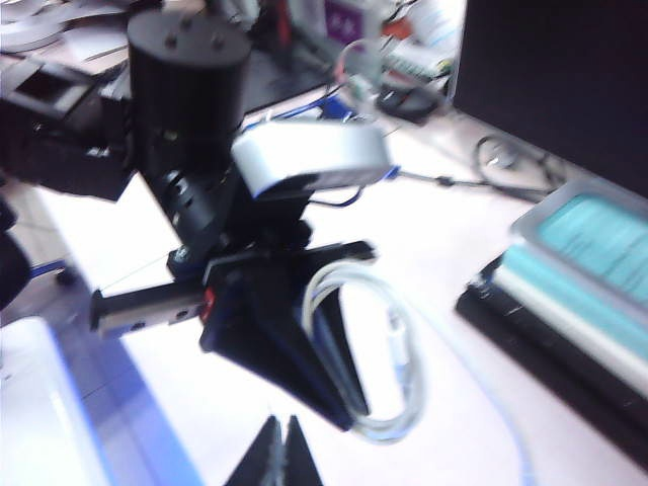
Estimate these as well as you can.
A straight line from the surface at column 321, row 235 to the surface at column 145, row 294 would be 44.4 centimetres long.
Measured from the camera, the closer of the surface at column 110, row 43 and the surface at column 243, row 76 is the surface at column 243, row 76.
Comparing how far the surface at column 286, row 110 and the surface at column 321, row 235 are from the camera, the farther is the surface at column 286, row 110.
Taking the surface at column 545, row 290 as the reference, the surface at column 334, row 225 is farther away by 19.1 centimetres.
